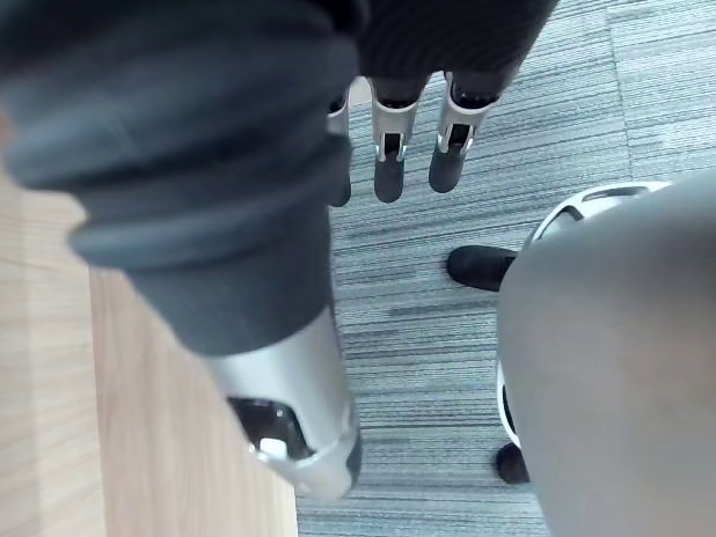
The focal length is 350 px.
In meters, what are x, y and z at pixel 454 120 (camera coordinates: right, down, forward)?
(0.036, -0.056, 0.135)

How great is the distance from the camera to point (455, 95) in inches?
4.68

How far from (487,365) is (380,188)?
0.467 metres

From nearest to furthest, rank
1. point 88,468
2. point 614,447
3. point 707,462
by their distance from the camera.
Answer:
point 707,462 < point 614,447 < point 88,468

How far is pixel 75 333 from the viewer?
619mm

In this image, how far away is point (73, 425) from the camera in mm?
588

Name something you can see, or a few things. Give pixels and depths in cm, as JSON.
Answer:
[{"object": "wood panel", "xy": [60, 395], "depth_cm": 57.7}]

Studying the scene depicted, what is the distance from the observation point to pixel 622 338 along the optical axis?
10.3 centimetres

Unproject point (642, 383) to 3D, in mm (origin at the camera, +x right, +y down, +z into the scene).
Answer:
(78, 32, 97)

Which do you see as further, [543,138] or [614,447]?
[543,138]

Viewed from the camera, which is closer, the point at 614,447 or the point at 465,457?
the point at 614,447

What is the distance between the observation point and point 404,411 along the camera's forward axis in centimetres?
58.6

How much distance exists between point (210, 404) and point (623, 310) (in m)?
0.629

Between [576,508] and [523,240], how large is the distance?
0.498 metres

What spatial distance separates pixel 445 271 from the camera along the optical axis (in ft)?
1.923

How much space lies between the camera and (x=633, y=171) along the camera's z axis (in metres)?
0.533

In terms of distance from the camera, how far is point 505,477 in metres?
0.533

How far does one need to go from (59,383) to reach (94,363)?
0.068 m
